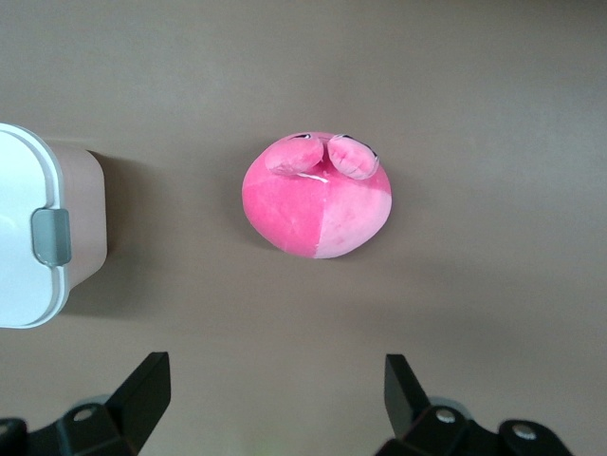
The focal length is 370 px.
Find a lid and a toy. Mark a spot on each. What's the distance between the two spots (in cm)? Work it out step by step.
Lid: pixel (34, 222), depth: about 36.4 cm
Toy: pixel (317, 194), depth: about 39.7 cm
Difference across the image: about 28.5 cm
Depth difference = 39.7 - 36.4 = 3.3 cm
Total distance = sqrt(difference across the image^2 + depth difference^2) = sqrt(28.5^2 + 3.3^2) = 28.7 cm
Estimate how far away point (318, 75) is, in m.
0.504
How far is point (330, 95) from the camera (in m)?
0.509
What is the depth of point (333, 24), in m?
0.490
